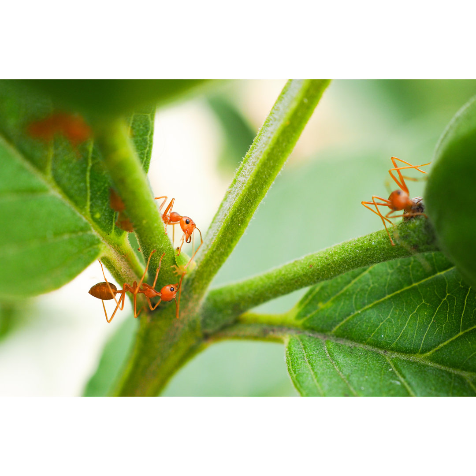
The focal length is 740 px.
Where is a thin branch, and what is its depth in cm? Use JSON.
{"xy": [314, 271], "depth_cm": 7.3}
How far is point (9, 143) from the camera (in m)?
0.061
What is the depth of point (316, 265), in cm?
7.3
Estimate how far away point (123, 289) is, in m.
0.076
